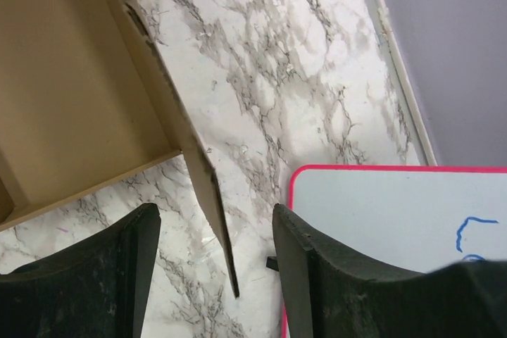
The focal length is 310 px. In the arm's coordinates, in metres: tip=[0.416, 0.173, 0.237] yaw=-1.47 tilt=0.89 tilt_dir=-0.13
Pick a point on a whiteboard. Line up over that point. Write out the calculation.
Whiteboard: pixel (424, 217)
Going straight down, the gripper lands at: (170, 184)
Error right in the image ≈ 0.236 m
Error up in the image ≈ -0.031 m
Image right, in the arm's axes = (cos(yaw), sin(yaw)) = (cos(-1.47), sin(-1.47)) = (0.101, -0.995)
Image up, in the arm's axes = (-sin(yaw), cos(yaw)) = (0.995, 0.101)
Move = error right × image right + error up × image up = 0.236 × (0.101, -0.995) + (-0.031) × (0.995, 0.101) = (-0.007, -0.238) m
Goal = tip + move = (0.416, 0.173) + (-0.007, -0.238) = (0.409, -0.065) m
Length of the move = √((-0.007)² + (-0.238)²) = 0.238 m
Lined up to begin with (within 0.02 m)? 0.238 ≥ 0.02, so no
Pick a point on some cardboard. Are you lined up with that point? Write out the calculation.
Cardboard: pixel (56, 115)
Going straight down, the gripper lands at: (170, 184)
Error right in the image ≈ -0.121 m
Error up in the image ≈ 0.077 m
Image right, in the arm's axes = (cos(yaw), sin(yaw)) = (cos(-1.47), sin(-1.47)) = (0.101, -0.995)
Image up, in the arm's axes = (-sin(yaw), cos(yaw)) = (0.995, 0.101)
Move = error right × image right + error up × image up = -0.121 × (0.101, -0.995) + 0.077 × (0.995, 0.101) = (0.064, 0.128) m
Goal = tip + move = (0.416, 0.173) + (0.064, 0.128) = (0.480, 0.301) m
Length of the move = √(0.064² + 0.128²) = 0.143 m
Lined up (within 0.02 m)? 0.143 ≥ 0.02, so no
